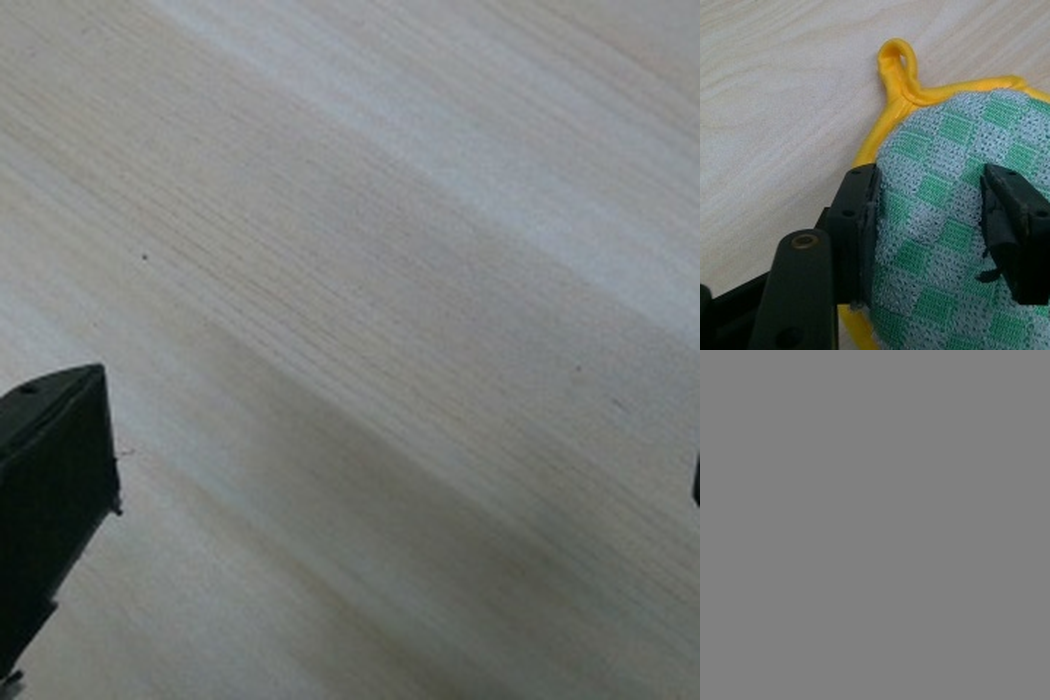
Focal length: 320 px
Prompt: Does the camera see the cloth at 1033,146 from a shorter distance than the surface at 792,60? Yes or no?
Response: Yes.

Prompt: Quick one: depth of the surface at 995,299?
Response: 0.096 m.

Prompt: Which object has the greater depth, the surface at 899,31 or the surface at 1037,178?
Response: The surface at 899,31.

